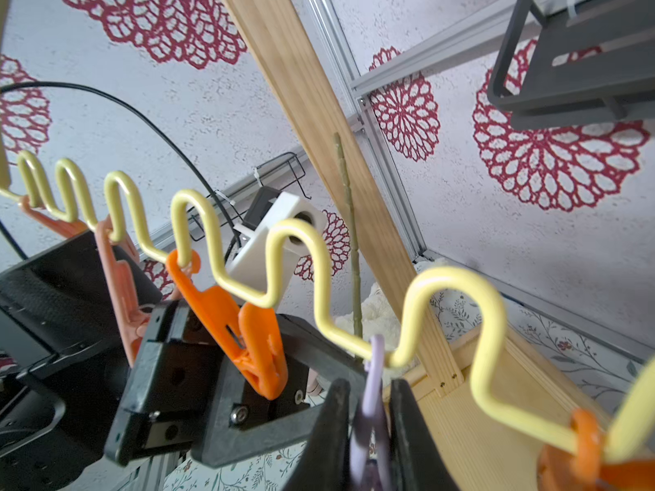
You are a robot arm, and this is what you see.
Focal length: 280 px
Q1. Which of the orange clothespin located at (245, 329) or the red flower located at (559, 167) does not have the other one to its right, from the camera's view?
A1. the red flower

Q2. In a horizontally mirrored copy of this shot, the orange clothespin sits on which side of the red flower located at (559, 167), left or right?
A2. right

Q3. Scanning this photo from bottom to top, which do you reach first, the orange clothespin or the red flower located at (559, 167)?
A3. the orange clothespin

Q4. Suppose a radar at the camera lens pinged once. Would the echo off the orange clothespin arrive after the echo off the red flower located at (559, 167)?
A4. no

